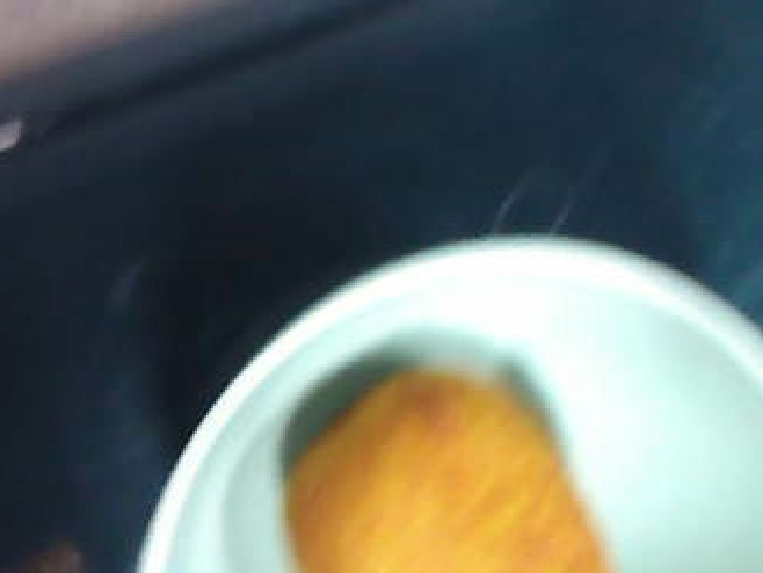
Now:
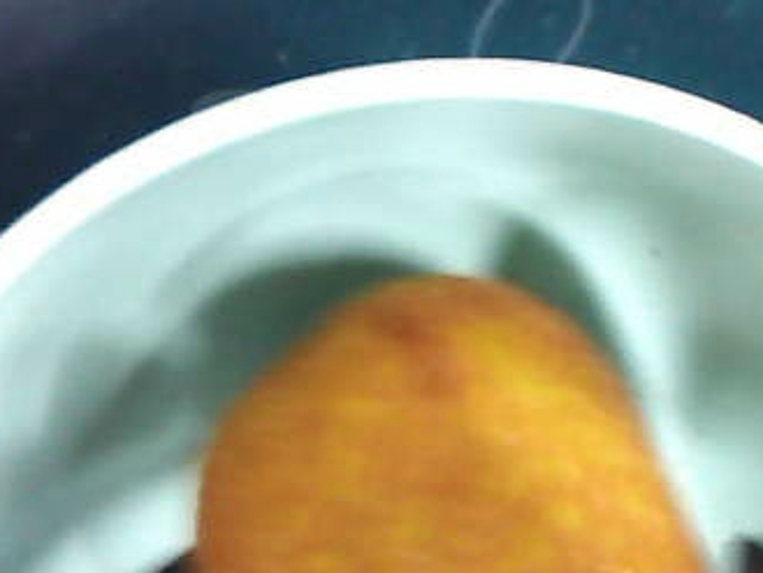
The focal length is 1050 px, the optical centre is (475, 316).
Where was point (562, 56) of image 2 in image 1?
[551, 229]
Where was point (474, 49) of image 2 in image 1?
[497, 221]
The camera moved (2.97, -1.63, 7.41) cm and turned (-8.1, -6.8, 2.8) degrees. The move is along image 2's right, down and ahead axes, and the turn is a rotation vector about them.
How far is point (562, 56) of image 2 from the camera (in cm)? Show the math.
Match in image 1: (551, 229)
Lens distortion: small
Without the rotation = (551, 229) rotated by (8.1, 6.8, -2.8) degrees = (673, 67)
Disparity in x = 673 - 562 = 111 px
Pixels from centre = 673 - 475 = 198 px
Depth = (focal length * move right - pixels from centre * move ahead) / disparity = (1050 * 2.97 - 198 * 7.41) / 111 = (3118.5 - 1467.18) / 111 = 1651.32 / 111 = 14.9 cm
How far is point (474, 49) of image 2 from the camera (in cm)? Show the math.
Match in image 1: (497, 221)
Lens distortion: small
Without the rotation = (497, 221) rotated by (8.1, 6.8, -2.8) degrees = (616, 62)
Disparity in x = 616 - 474 = 142 px
Pixels from centre = 616 - 475 = 141 px
Depth = (focal length * move right - pixels from centre * move ahead) / disparity = (1050 * 2.97 - 141 * 7.41) / 142 = (3118.5 - 1044.81) / 142 = 2073.69 / 142 = 14.6 cm
